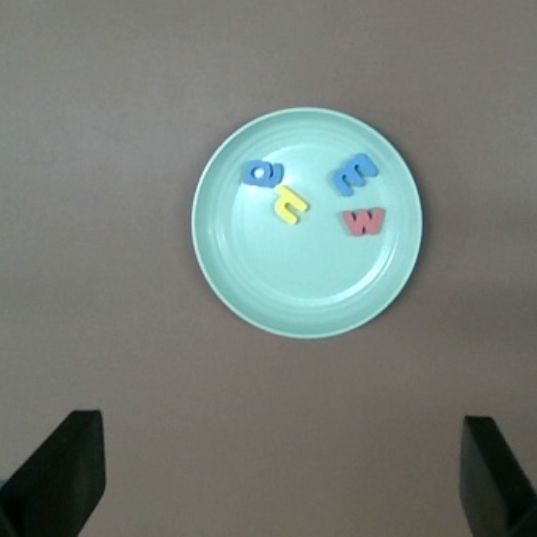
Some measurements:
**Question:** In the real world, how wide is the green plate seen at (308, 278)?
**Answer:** 20.0 centimeters.

